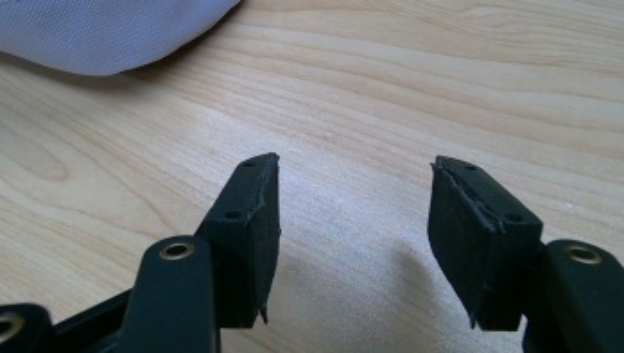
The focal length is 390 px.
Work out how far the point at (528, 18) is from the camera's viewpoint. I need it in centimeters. 17.4 cm
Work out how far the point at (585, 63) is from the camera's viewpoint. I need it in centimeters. 15.8 cm
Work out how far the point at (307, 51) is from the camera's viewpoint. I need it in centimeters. 16.6 cm
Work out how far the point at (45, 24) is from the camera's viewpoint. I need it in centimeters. 11.9 cm
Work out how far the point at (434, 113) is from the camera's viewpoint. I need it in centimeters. 14.5 cm
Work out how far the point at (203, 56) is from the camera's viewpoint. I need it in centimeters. 16.6 cm
